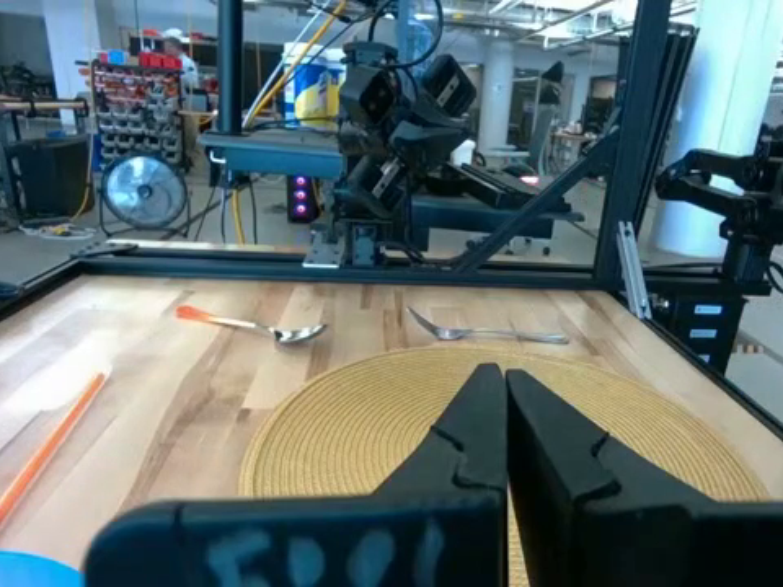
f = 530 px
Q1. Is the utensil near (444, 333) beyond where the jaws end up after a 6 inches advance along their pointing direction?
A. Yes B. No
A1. A

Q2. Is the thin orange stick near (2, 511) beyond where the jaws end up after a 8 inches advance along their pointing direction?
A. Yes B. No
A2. B

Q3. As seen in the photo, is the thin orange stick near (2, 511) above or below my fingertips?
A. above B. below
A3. B

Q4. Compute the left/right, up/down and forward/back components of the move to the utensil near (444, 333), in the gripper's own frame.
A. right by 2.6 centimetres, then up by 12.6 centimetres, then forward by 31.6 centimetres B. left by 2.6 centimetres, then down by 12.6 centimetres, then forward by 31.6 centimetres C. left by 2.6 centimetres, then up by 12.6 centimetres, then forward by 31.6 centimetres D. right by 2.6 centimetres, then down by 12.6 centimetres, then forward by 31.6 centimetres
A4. B

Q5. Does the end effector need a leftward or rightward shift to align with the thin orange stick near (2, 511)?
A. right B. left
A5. B

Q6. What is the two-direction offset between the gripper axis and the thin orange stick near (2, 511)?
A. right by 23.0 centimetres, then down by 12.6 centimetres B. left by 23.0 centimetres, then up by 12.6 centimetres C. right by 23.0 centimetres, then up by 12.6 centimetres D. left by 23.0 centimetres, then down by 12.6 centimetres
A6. D

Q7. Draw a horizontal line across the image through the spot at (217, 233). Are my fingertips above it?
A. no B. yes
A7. A

